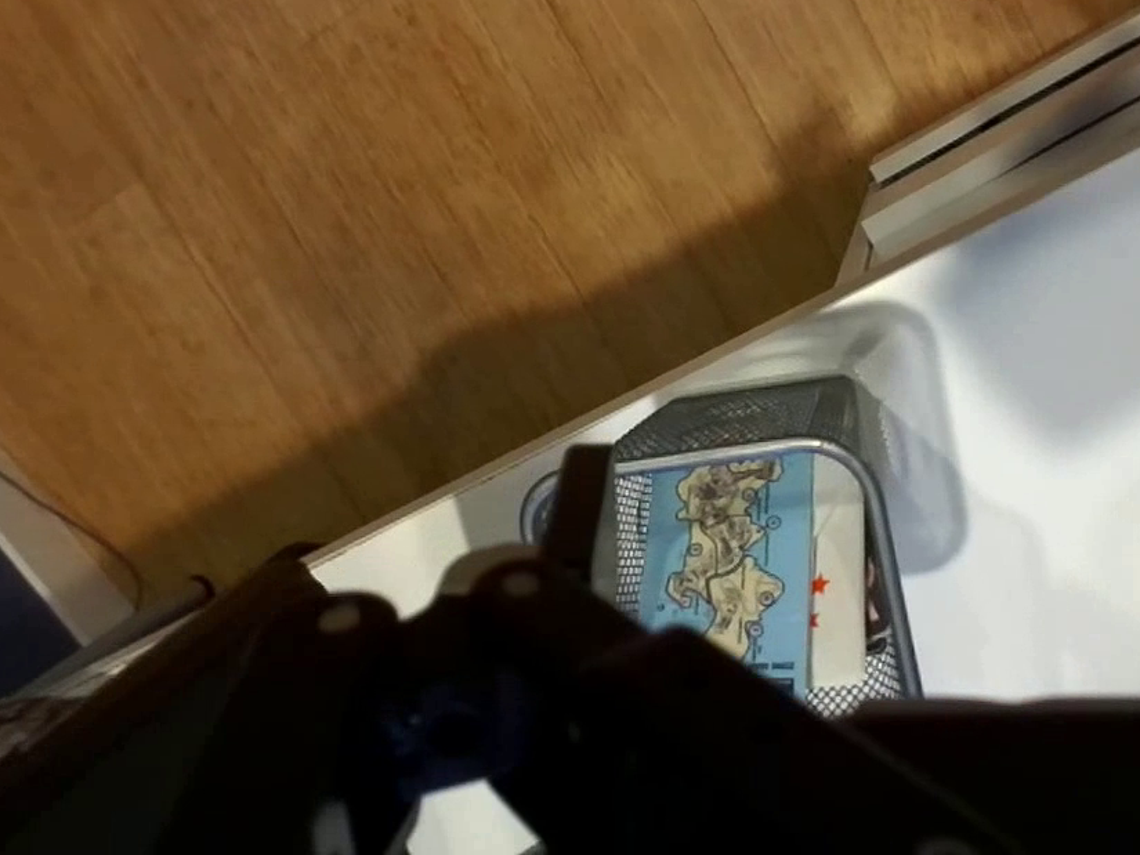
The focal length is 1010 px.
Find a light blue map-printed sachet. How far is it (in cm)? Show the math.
Location: (730, 507)
Endpoints: (643, 569), (810, 575)
Apparent span = sqrt((810 - 643)^2 + (575 - 569)^2) = 167 px
Actual span: about 5.3 cm
Depth = focal length * actual span / apparent span = 1010 * 5.3 / 167 = 32.1 cm
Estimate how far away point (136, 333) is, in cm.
133.8
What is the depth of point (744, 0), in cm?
105.9
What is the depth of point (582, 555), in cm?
12.5
